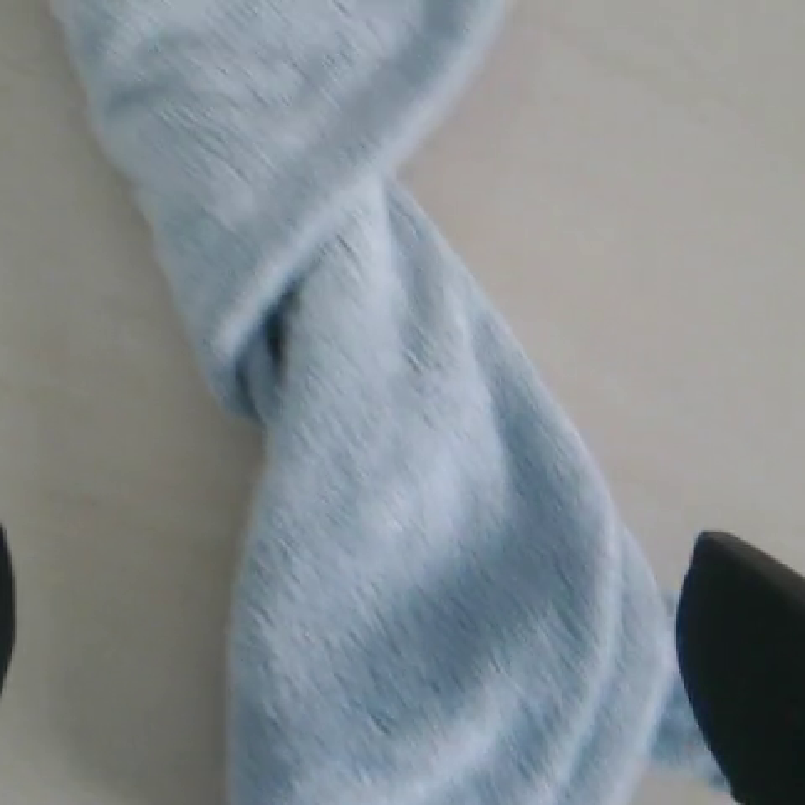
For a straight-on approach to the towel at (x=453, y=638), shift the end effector 0.030 meters to the right and 0.095 meters down.
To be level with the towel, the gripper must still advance 0.107 meters.
